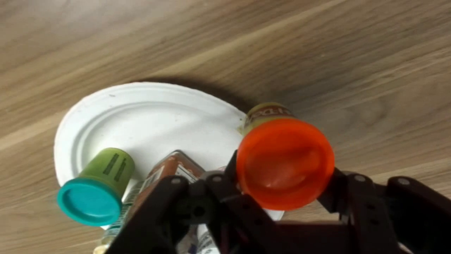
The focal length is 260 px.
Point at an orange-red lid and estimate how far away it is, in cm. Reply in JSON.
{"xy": [285, 162], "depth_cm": 14.3}
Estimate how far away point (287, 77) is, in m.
0.20
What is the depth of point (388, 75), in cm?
18.7
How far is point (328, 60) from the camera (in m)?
0.19
